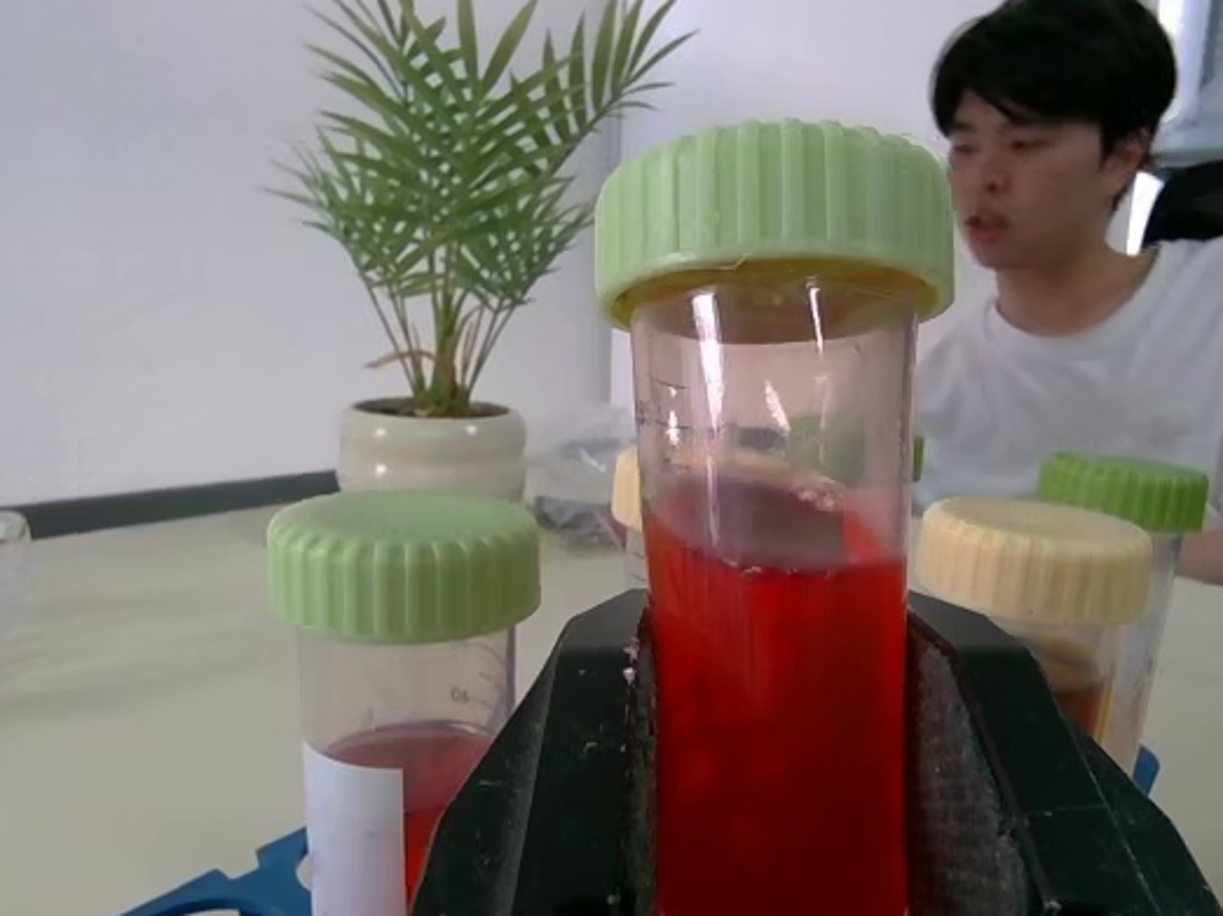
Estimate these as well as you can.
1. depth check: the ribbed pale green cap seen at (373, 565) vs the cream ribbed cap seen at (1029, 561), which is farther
cream ribbed cap
